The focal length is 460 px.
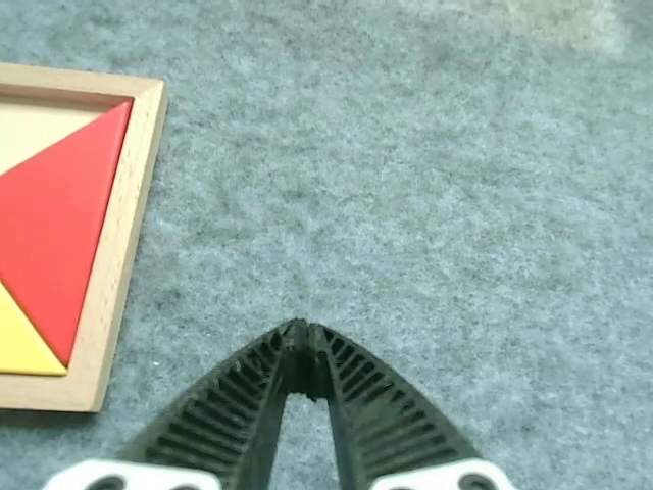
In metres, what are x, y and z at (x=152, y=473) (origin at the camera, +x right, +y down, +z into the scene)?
(-0.029, 0.035, 0.071)

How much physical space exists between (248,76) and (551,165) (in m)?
0.13

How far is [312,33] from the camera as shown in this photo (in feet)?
0.68

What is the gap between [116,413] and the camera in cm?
14.5

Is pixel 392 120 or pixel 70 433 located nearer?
pixel 70 433

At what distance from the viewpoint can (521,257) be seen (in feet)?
0.59

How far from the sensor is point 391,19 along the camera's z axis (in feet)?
0.71

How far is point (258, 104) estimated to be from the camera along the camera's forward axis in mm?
190

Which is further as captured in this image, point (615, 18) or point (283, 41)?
point (615, 18)

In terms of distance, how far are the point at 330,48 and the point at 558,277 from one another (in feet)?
0.45

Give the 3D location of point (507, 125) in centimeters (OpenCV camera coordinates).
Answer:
(7.4, -5.3, 20.2)

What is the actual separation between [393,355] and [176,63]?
0.15 metres

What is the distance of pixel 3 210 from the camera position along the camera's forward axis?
0.15 meters

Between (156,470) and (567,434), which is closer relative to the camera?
(156,470)

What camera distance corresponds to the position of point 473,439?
15.6cm

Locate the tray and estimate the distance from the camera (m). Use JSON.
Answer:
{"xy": [129, 235], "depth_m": 0.156}

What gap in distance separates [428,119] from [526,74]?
0.06 m

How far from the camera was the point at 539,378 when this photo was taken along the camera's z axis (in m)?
0.17
